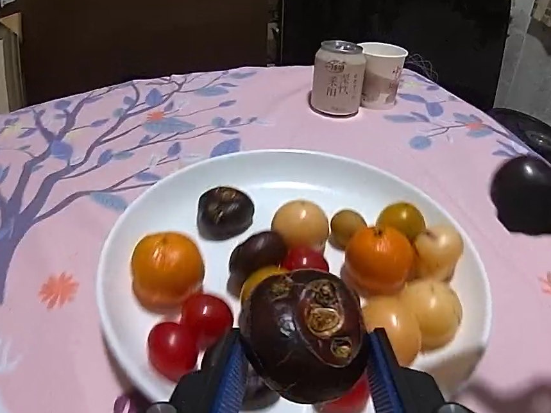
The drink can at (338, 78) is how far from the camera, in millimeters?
Approximately 459 mm.
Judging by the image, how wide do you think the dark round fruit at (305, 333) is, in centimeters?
Approximately 3.4 cm.
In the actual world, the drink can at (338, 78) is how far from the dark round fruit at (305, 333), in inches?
Approximately 16.7 in.
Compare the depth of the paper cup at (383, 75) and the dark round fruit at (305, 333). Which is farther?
The paper cup.
